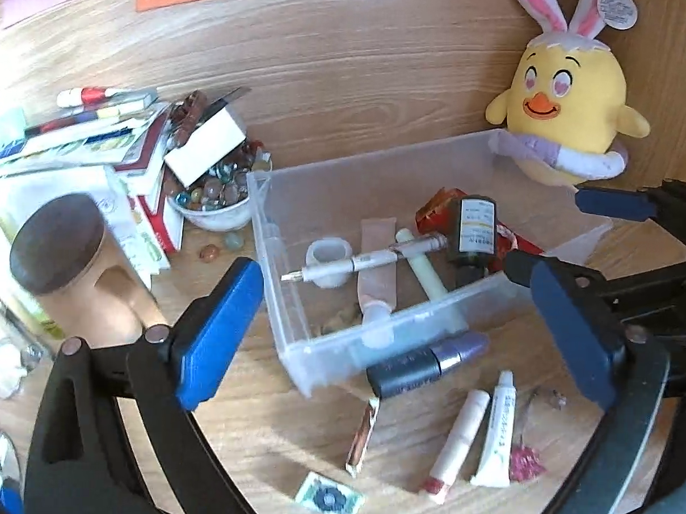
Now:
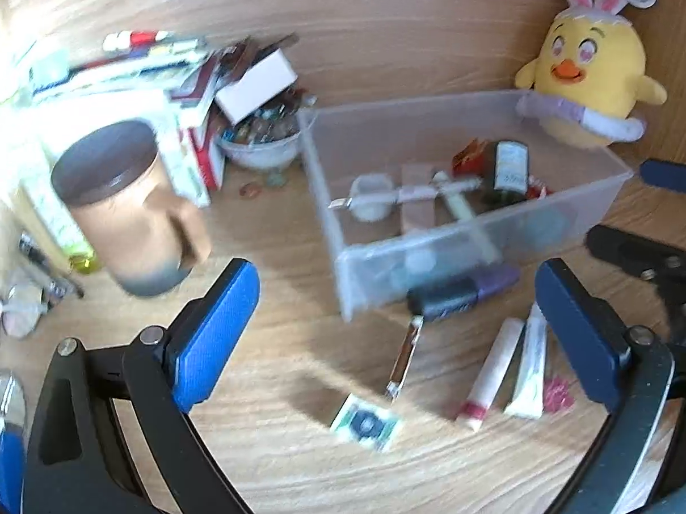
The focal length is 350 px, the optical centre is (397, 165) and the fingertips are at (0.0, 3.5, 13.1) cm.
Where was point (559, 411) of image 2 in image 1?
[528, 480]
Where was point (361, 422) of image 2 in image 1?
[323, 497]
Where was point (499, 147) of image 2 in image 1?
[463, 205]
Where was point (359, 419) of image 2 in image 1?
[321, 494]
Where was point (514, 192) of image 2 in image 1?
[481, 253]
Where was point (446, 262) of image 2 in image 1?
[407, 336]
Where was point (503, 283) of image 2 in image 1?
[467, 353]
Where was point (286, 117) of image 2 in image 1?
[239, 176]
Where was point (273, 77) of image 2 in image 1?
[222, 137]
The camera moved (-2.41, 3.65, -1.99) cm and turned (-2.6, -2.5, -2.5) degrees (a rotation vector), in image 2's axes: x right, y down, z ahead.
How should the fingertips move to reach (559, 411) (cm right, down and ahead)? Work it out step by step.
Match in image 1: (528, 480)
Lens distortion: too large to triangulate
Depth by eye ≈ 16.6 cm
Right of the camera ≈ 10.5 cm
Down from the camera ≈ 15.9 cm
Offset = (right, down, depth) - fingertips = (10.5, 15.9, 16.6) - (0.0, 3.5, 13.1) = (10.5, 12.4, 3.5) cm
Between the fingers? no
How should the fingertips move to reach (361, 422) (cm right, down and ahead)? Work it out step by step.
Match in image 1: (323, 497)
Lens distortion: too large to triangulate
Depth by eye ≈ 15.4 cm
Right of the camera ≈ -2.0 cm
Down from the camera ≈ 14.2 cm
Offset = (right, down, depth) - fingertips = (-2.0, 14.2, 15.4) - (0.0, 3.5, 13.1) = (-2.0, 10.7, 2.3) cm
Between the fingers? no
